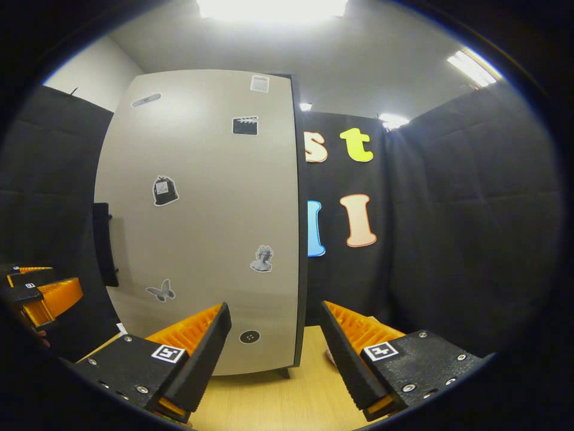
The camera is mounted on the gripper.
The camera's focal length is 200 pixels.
1. Which is the far one, the surface at (216, 159) or the surface at (299, 179)?
surface at (299, 179)
2. Say the depth of the surface at (339, 258). Answer in centimetres.
86.2
3. Could you check if the surface at (225, 115) is closer to the camera than 17 centimetres?
No.
4. What distance is there between the surface at (225, 115) and the surface at (341, 296)? Answer in centimetres.
92.1
5. Can you tell how far the surface at (417, 261) is from the camera? Answer in centimetres.
76.8
6. How much distance separates the camera from the surface at (420, 129)? Answer in centimetres.
78.4
7. What is the depth value of the surface at (341, 296)? Answer in centimetres.
82.6
8. What is the true 3D distance from the surface at (299, 179) to the surface at (339, 258)? Answer in centimetres.
65.6
